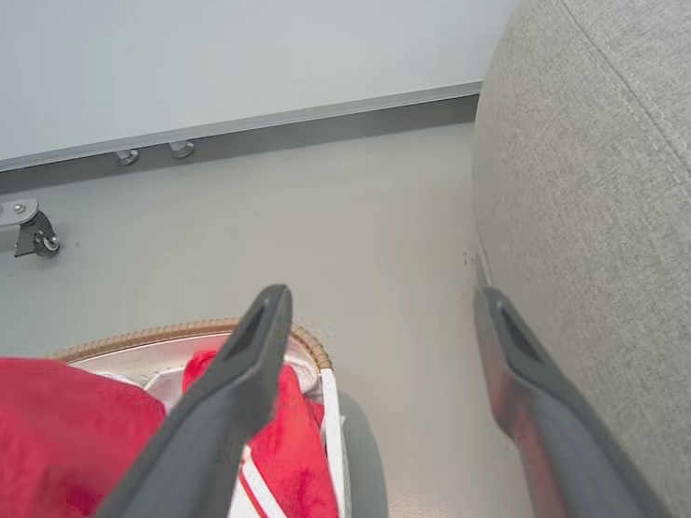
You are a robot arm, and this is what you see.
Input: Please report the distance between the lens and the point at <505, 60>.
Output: 30.9 centimetres.
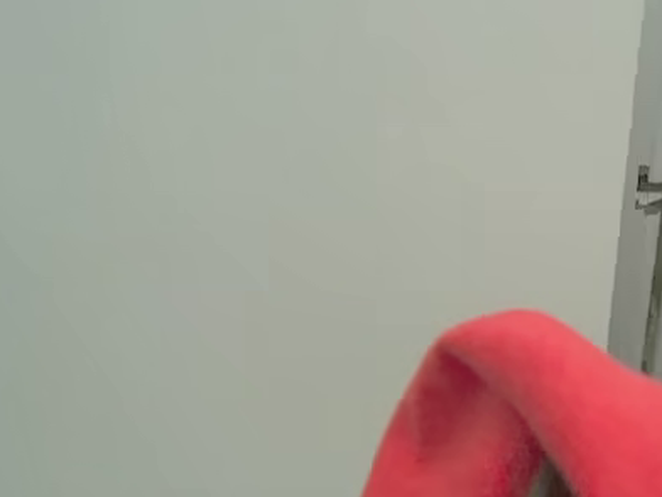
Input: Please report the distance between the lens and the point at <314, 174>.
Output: 66.5 centimetres.
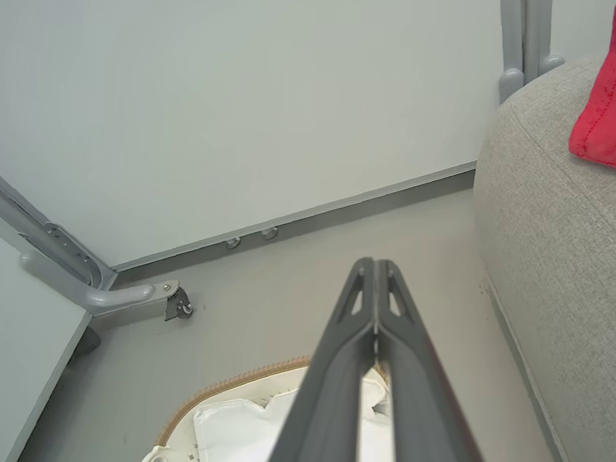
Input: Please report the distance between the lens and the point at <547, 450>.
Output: 36.9 centimetres.
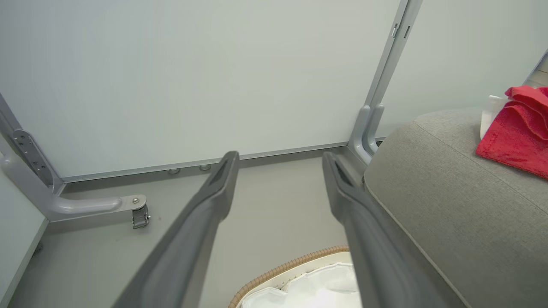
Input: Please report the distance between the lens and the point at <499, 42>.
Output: 76.4 centimetres.
